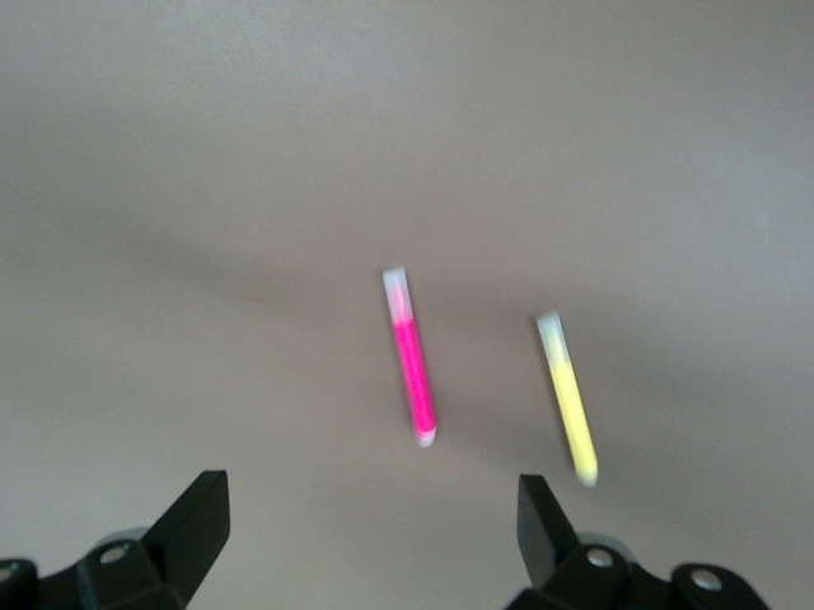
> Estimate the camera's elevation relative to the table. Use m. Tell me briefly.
It's 0.333 metres up.
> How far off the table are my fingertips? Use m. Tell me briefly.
The tips are 0.193 metres up.
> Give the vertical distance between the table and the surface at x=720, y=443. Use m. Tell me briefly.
Its height is 0.000 metres.
